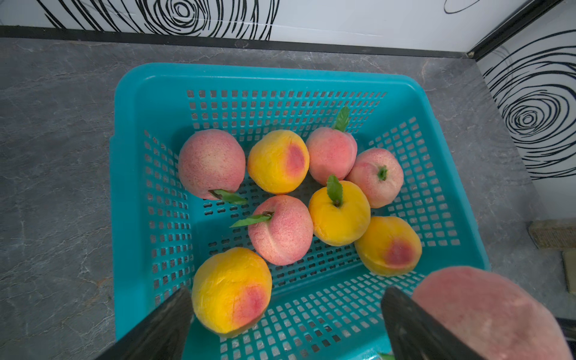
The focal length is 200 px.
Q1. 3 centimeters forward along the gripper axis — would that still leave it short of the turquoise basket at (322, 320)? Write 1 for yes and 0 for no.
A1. 1

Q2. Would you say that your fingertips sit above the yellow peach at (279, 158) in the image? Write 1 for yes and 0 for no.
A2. 0

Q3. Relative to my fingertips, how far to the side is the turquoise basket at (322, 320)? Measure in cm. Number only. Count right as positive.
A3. +3.7

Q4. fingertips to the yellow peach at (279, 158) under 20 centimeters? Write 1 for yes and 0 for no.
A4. 1

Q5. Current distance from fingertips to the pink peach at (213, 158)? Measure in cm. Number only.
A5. 14.3

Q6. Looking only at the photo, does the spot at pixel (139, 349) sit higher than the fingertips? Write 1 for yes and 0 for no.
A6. 0

